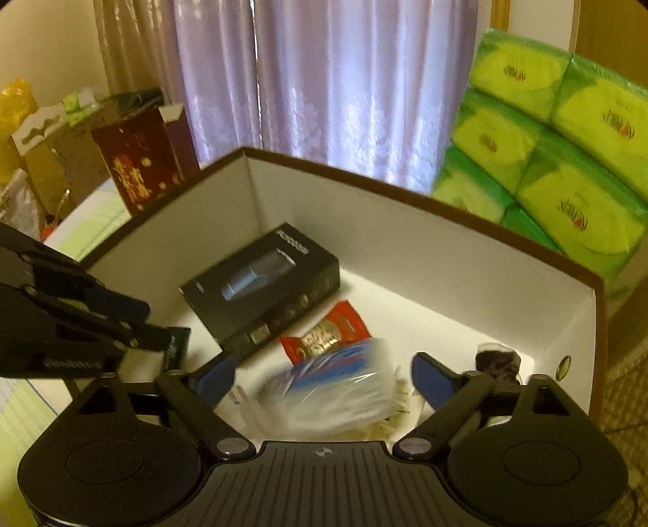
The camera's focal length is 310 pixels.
A string stretched from the surface at (265,374) to the surface at (187,411) would measure 7.0 inches.
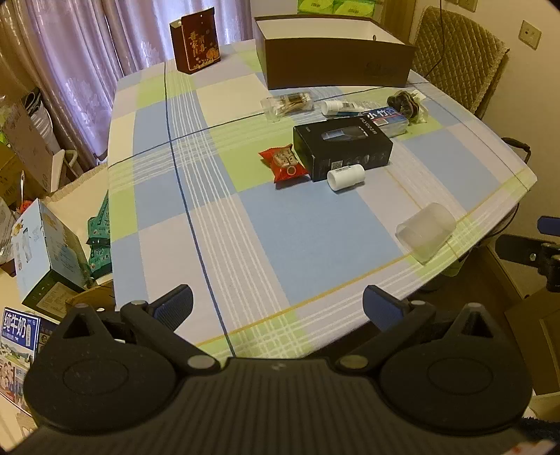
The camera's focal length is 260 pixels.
A string stretched from the surface at (125,53) to the surface at (58,259) would measure 47.3 inches.
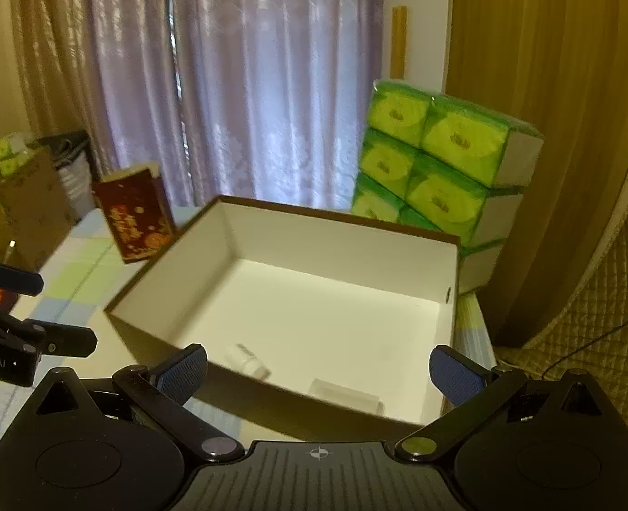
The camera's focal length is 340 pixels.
A string stretched from the surface at (27,255) to the surface at (316,224) would measure 42.3 inches.
